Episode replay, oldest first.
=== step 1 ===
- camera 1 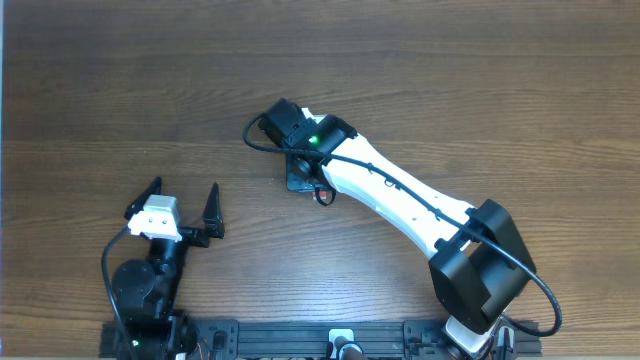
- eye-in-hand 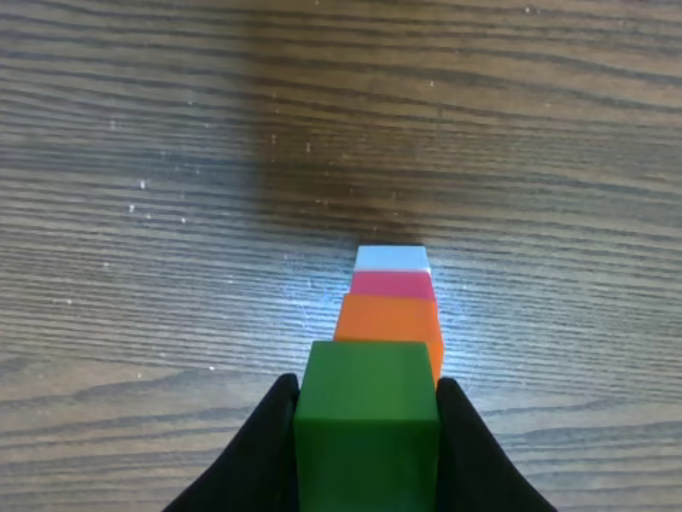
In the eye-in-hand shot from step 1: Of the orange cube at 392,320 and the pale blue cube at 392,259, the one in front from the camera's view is the orange cube.
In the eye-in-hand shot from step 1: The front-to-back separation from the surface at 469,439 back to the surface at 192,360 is 5.2 inches.
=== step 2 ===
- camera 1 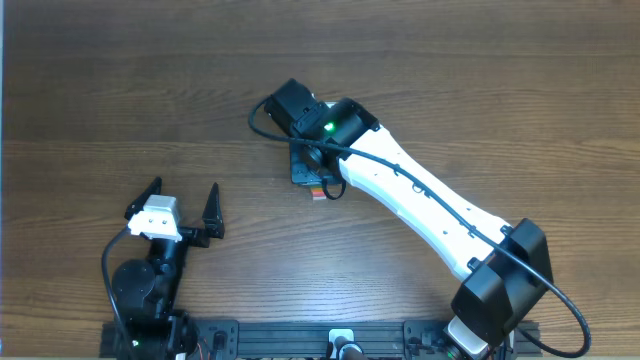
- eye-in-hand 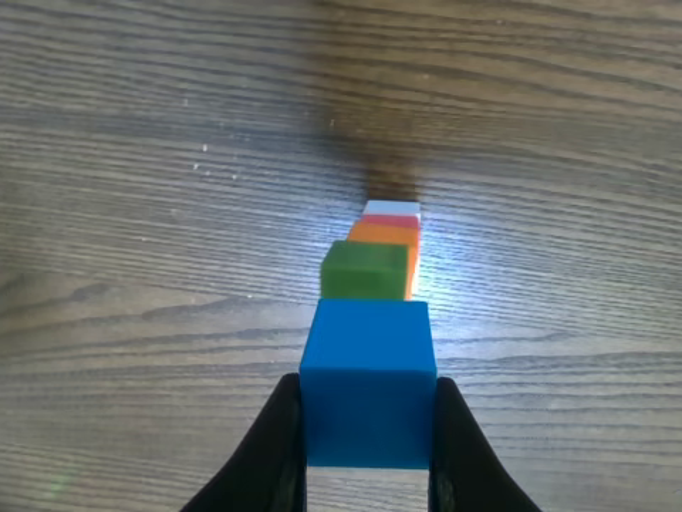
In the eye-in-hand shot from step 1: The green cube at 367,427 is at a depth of 3.0 inches.
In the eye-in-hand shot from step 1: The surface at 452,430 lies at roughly 2.8 inches from the camera.
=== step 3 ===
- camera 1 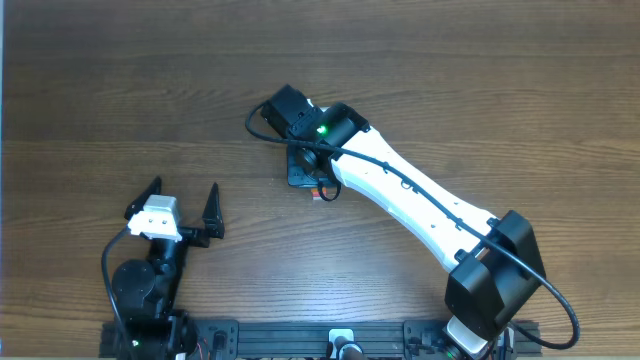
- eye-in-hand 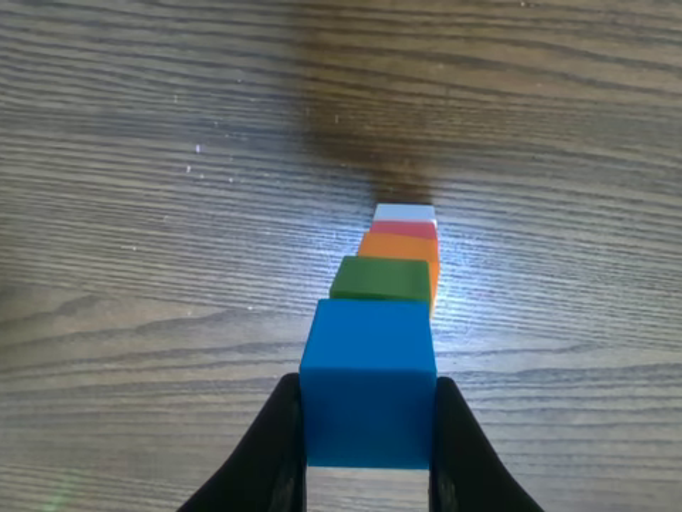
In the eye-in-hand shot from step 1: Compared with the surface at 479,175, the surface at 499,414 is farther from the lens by 1.1 inches.
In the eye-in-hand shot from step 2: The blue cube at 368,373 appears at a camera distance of 3.3 inches.
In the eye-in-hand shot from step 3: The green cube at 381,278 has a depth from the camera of 4.6 inches.
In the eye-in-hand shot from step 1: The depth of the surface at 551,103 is 6.3 inches.
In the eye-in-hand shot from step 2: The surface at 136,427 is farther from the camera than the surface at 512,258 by 2.4 inches.
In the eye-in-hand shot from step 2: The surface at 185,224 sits 9.9 inches from the camera.
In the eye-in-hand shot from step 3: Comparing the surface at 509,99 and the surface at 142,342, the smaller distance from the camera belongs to the surface at 509,99.
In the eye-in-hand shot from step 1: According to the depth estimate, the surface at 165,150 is 7.0 inches from the camera.
